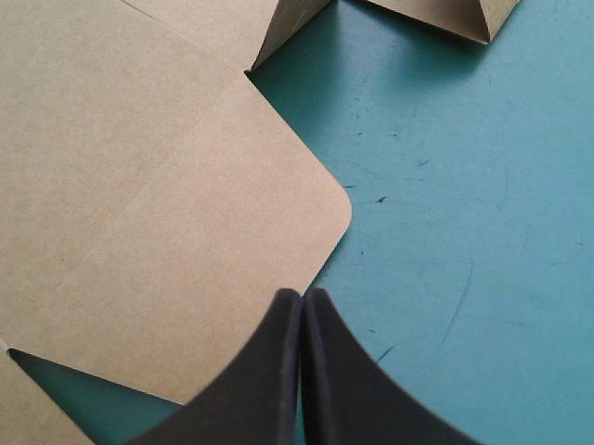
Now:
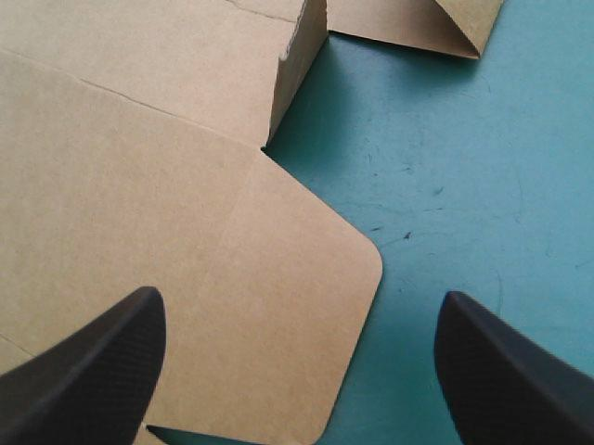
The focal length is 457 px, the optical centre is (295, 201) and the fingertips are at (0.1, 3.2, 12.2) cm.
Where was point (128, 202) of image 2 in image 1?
[72, 94]
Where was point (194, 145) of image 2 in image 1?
[169, 52]
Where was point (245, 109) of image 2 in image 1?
[236, 33]
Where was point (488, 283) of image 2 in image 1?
[459, 263]
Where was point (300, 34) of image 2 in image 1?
out of view
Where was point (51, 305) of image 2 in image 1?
out of view
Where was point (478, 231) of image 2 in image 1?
[457, 210]
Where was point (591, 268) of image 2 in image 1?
[567, 268]
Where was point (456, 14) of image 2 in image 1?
out of view
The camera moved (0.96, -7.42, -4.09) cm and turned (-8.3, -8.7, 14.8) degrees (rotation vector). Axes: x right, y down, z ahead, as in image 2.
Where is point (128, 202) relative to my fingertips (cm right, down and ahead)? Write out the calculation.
Same point in image 1: (72, 94)
Lens distortion: small
Corrected for the turn = (72, 94) rotated by (8.3, 8.7, -14.8) degrees = (119, 83)
Disparity in y = 83 − 202 = -119 px
Pixels from centre = 83 − 201 = -118 px
Depth = (focal length × move down − pixels from centre × move ahead) ÷ disparity = (457 × (-7.42) − (-118) × (-4.09)) ÷ (-119) = (-3390.94 − 482.62) ÷ (-119) = -3873.56 ÷ (-119) = 32.6 cm
Right of the camera = (x − centre x) × depth ÷ focal length = (128 − 295) × 32.6 ÷ 457 = -11.9 cm
Down from the camera = (y − centre y) × depth ÷ focal length = (202 − 201) × 32.6 ÷ 457 = 0.1 cm
Offset = (right, down, depth) − fingertips = (-11.9, 0.1, 32.6) − (0.1, 3.2, 12.2) = (-12.0, -3.1, 20.4) cm
If I closed now, would that point be between the fingertips? no
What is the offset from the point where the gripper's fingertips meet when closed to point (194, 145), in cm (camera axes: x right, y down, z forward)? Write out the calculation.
Same point in image 1: (169, 52)
Lens distortion: small
Corrected for the turn = (169, 52) rotated by (8.3, 8.7, -14.8) degrees = (193, 12)
Disparity in y = 12 − 145 = -133 px
Pixels from centre = 12 − 201 = -189 px
Depth = (focal length × move down − pixels from centre × move ahead) ÷ disparity = (457 × (-7.42) − (-189) × (-4.09)) ÷ (-133) = (-3390.94 − 773.01) ÷ (-133) = -4163.95 ÷ (-133) = 31.3 cm
Right of the camera = (x − centre x) × depth ÷ focal length = (194 − 295) × 31.3 ÷ 457 = -6.9 cm
Down from the camera = (y − centre y) × depth ÷ focal length = (145 − 201) × 31.3 ÷ 457 = -3.8 cm
Offset = (right, down, depth) − fingertips = (-6.9, -3.8, 31.3) − (0.1, 3.2, 12.2) = (-7.0, -7.0, 19.1) cm
If I closed now, would that point be between the fingertips? no
